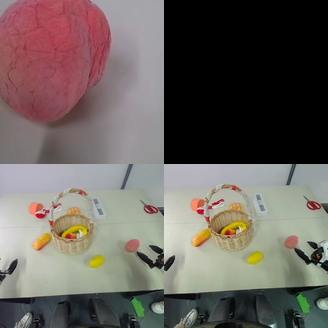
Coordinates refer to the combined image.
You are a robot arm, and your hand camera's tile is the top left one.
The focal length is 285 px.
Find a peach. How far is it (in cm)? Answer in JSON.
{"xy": [48, 54], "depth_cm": 12.2}
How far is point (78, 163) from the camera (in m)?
0.14
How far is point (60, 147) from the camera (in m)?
0.14
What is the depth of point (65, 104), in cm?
12.9
